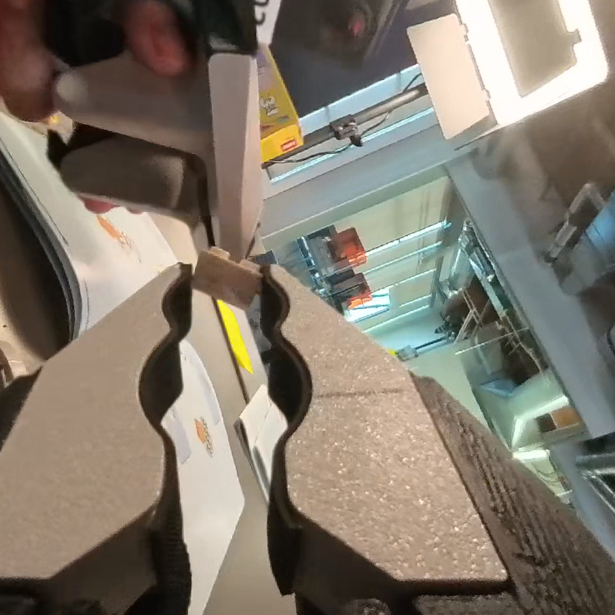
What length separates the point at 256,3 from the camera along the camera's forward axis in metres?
0.242

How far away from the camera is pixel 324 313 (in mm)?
114

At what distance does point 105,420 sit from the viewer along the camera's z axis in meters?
0.082

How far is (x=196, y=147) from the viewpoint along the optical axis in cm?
15.7

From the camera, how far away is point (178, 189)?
0.596ft

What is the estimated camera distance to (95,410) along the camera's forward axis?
83 millimetres

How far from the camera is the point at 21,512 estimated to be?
0.066 meters

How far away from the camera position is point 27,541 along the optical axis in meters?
0.063

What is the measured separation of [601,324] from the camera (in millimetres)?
5126
